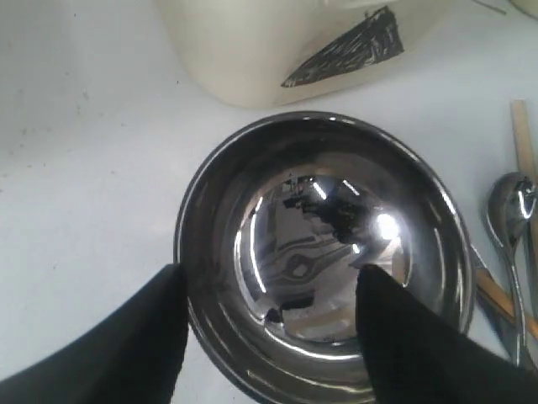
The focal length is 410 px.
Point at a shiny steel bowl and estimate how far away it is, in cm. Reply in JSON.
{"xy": [308, 197], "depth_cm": 17.9}
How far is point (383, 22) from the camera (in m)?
0.186
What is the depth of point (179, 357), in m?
0.114
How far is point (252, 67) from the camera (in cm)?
19.3
